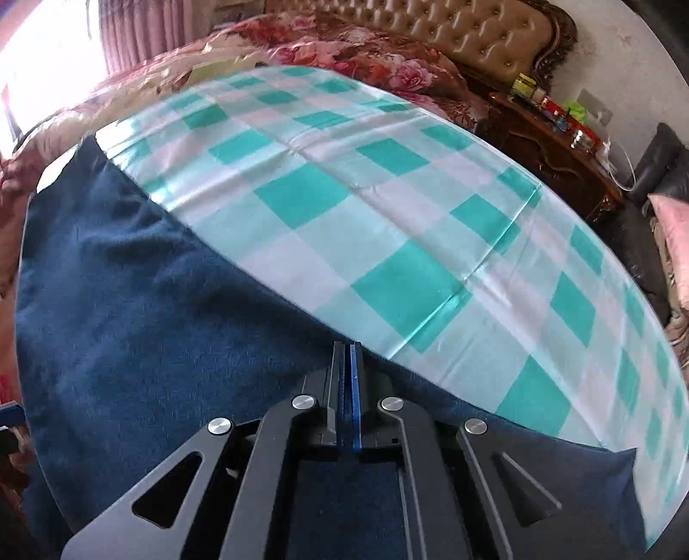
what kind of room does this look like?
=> it looks like a bedroom, with a bed in the background.
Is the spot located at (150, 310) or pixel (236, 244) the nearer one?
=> spot located at (150, 310)
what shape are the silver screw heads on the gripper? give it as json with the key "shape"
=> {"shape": "round"}
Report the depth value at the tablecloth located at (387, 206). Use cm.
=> 19.6
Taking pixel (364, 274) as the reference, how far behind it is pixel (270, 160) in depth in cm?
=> 5.5
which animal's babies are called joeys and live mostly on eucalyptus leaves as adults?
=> the koala
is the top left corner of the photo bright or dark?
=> very bright, overexposed
